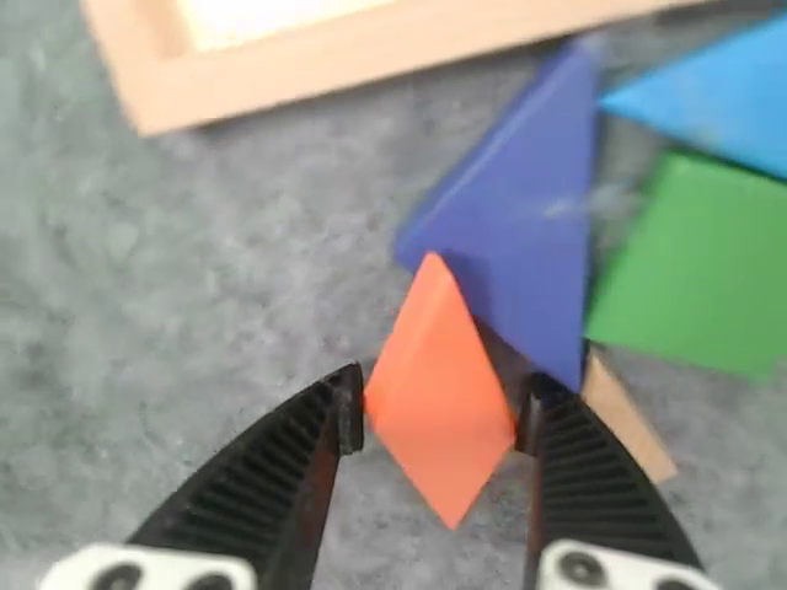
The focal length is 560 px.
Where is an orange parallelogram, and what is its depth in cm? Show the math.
Position in the image: (437, 392)
Endpoints: (370, 421), (493, 368)
Size in the image = √((493 - 370)² + (421 - 368)²) = 134 px
Real size ≈ 2.6 cm
Distance = focal length · real size / size in the image = 560 · 2.6 / 134 = 10.9 cm
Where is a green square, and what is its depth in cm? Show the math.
Position in the image: (696, 271)
Endpoints: (680, 357), (727, 165)
Size in the image = √((727 - 680)² + (357 - 165)²) = 198 px
Real size ≈ 3.5 cm
Distance = focal length · real size / size in the image = 560 · 3.5 / 198 = 9.9 cm
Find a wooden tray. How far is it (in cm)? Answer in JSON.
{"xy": [332, 54], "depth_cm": 8.4}
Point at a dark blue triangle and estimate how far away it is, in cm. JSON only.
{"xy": [523, 235], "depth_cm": 9.7}
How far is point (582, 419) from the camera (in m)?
0.10
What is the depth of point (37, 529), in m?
0.16
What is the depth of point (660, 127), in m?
0.09
